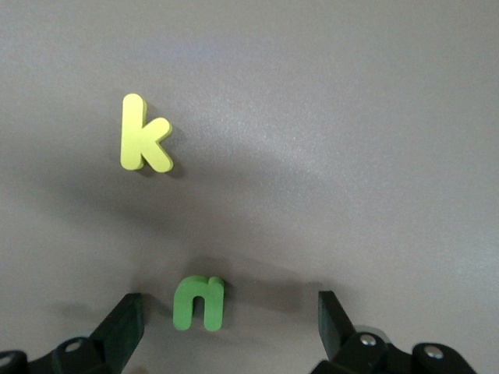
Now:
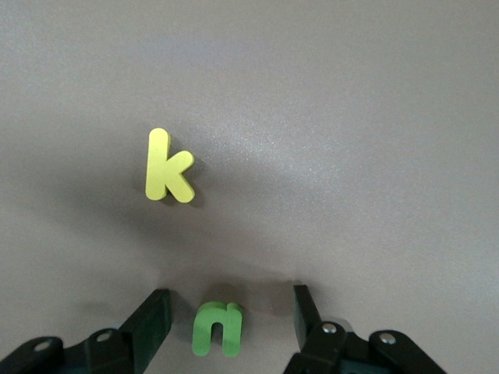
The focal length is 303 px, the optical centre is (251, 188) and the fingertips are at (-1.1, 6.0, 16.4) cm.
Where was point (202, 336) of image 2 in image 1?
[183, 310]
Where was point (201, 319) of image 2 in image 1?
[182, 292]
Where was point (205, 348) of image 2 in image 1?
[186, 322]
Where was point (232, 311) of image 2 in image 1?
[214, 285]
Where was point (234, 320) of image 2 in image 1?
[215, 294]
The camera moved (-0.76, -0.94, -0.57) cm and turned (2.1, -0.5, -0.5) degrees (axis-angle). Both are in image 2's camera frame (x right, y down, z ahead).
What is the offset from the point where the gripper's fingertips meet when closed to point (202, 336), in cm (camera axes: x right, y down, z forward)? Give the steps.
Match in image 1: (183, 310)
Lens distortion: small
With the camera's turn undone = (183, 310) rotated by (-2.1, 0.5, 0.5) degrees = (184, 322)
Parallax in x = 184 - 202 = -18 px
Pixels from centre = 184 - 251 = -67 px
Depth = (focal length * move right - pixels from centre * move ahead) / parallax = (303 * (-0.76) - (-67) * (-0.57)) / (-18) = (-230.28 - 38.19) / (-18) = -268.47 / (-18) = 14.9 cm
Right of the camera = (x - centre x) * depth / focal length = (202 - 251) * 14.9 / 303 = -2.4 cm
Down from the camera = (y - centre y) * depth / focal length = (336 - 188) * 14.9 / 303 = 7.3 cm
Offset = (right, down, depth) - fingertips = (-2.4, 7.3, 14.9) - (-1.1, 6.0, 16.4) = (-1.3, 1.3, -1.5) cm
Between the fingers? maybe
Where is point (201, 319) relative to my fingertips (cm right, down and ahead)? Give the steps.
Match in image 1: (182, 292)
Lens distortion: small
With the camera's turn undone = (182, 292) rotated by (-2.1, 0.5, 0.5) degrees = (183, 304)
Parallax in x = 183 - 201 = -18 px
Pixels from centre = 183 - 251 = -68 px
Depth = (focal length * move right - pixels from centre * move ahead) / parallax = (303 * (-0.76) - (-68) * (-0.57)) / (-18) = (-230.28 - 38.76) / (-18) = -269.04 / (-18) = 14.9 cm
Right of the camera = (x - centre x) * depth / focal length = (201 - 251) * 14.9 / 303 = -2.5 cm
Down from the camera = (y - centre y) * depth / focal length = (319 - 188) * 14.9 / 303 = 6.4 cm
Offset = (right, down, depth) - fingertips = (-2.5, 6.4, 14.9) - (-1.1, 6.0, 16.4) = (-1.4, 0.4, -1.5) cm
Between the fingers? yes
